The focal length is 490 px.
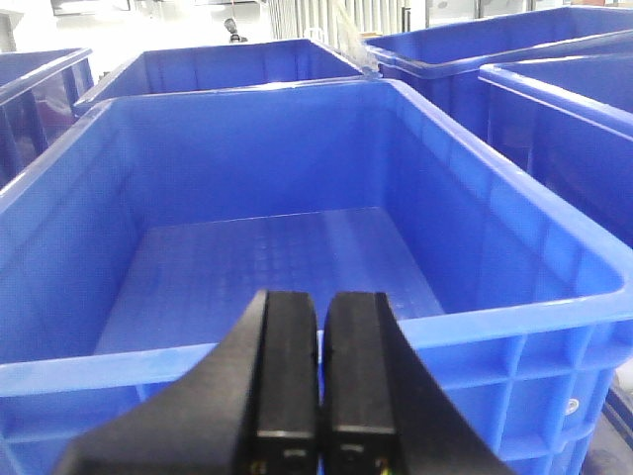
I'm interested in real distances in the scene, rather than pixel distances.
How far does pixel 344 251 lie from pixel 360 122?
0.496 ft

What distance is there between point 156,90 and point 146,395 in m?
0.79

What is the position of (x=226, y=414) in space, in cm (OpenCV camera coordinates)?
(-1.2, 2.9, 7.1)

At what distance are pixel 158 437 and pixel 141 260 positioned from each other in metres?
0.48

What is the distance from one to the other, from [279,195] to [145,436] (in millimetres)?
523

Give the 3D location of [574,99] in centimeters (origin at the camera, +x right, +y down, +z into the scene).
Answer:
(22.9, -9.7, 42.0)

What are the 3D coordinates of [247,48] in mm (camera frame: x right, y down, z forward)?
(-107, -304, 905)

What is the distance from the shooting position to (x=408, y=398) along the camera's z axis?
80 mm

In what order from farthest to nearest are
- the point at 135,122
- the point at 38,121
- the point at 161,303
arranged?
1. the point at 38,121
2. the point at 135,122
3. the point at 161,303

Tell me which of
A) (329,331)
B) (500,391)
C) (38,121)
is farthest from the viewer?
(38,121)

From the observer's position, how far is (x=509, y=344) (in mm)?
190

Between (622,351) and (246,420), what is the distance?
0.18m

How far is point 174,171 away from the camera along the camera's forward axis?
556 mm

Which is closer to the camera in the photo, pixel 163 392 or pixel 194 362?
pixel 163 392

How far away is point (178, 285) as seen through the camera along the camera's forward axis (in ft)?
1.57

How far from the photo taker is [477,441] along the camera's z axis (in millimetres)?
72

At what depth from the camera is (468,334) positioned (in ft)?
0.59

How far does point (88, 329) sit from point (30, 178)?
0.13 meters

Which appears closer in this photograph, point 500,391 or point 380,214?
point 500,391

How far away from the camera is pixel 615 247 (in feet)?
0.70

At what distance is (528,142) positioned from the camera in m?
0.51

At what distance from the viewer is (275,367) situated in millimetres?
91

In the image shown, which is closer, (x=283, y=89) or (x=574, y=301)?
(x=574, y=301)
